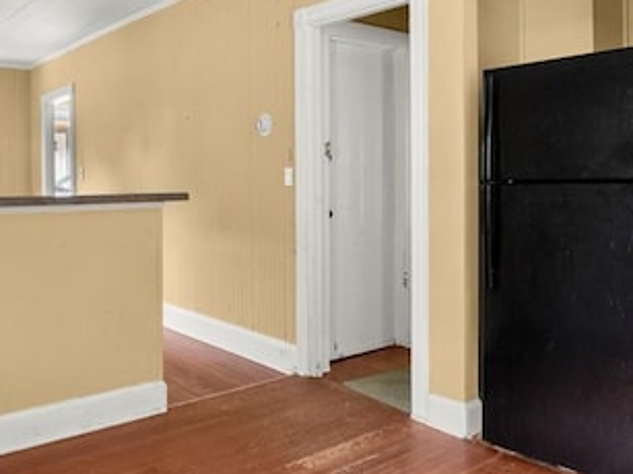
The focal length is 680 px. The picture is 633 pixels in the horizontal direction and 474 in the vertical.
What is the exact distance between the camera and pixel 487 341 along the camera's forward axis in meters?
2.92

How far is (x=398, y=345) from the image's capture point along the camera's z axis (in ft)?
15.0

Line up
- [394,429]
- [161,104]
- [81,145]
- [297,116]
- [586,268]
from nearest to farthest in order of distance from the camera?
[586,268]
[394,429]
[297,116]
[161,104]
[81,145]

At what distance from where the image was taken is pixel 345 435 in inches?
121

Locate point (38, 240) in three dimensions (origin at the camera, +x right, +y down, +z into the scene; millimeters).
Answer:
(-1222, 8, 2941)

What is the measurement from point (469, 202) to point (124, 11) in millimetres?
3550

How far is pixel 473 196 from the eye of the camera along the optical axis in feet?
9.82

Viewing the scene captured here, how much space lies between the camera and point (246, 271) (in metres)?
4.35

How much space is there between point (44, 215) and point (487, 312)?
1957mm

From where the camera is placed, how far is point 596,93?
2434mm

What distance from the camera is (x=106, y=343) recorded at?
10.5 feet

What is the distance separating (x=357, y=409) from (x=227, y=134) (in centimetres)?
197

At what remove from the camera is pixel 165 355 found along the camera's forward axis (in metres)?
4.43

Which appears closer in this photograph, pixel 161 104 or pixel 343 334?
pixel 343 334

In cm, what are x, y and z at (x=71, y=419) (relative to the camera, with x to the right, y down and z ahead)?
(-110, 80, 308)

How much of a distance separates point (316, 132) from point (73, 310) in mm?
1565

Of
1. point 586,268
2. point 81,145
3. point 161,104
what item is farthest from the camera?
point 81,145

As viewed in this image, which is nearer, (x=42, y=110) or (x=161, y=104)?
(x=161, y=104)

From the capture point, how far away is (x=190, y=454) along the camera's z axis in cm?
289

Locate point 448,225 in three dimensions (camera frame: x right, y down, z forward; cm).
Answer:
(59, -6, 304)

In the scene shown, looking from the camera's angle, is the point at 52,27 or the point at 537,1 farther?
the point at 52,27

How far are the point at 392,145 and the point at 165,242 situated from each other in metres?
1.98

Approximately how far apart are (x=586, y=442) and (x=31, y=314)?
2.30 metres
